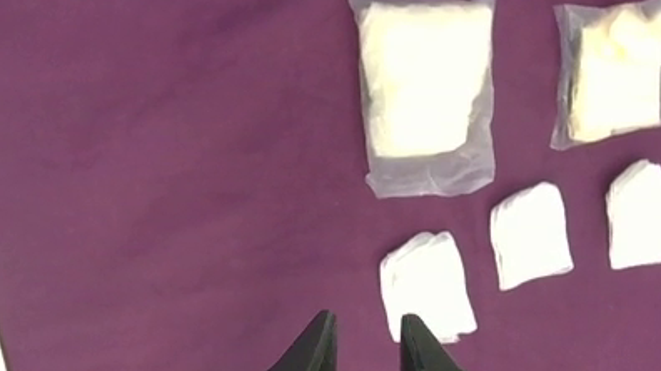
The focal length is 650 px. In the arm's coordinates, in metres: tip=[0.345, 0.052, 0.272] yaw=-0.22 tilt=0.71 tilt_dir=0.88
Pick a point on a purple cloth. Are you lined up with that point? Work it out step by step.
Purple cloth: at (144, 35)
Where the gripper would land, going straight down: (209, 170)
Offset right in the picture ≈ -0.032 m
Offset up in the picture ≈ 0.075 m
Picture right, in the arm's axes = (cos(yaw), sin(yaw)) = (cos(-0.22), sin(-0.22)) = (0.976, -0.218)
Picture up, in the arm's axes = (-sin(yaw), cos(yaw)) = (0.218, 0.976)
Move = offset right × picture right + offset up × picture up = -0.032 × (0.976, -0.218) + 0.075 × (0.218, 0.976) = (-0.015, 0.080) m
Goal = tip + move = (0.345, 0.052) + (-0.015, 0.080) = (0.330, 0.132) m
Length of the move = √((-0.015)² + 0.080²) = 0.081 m
Lined up (within 0.02 m)? 0.081 ≥ 0.02, so no
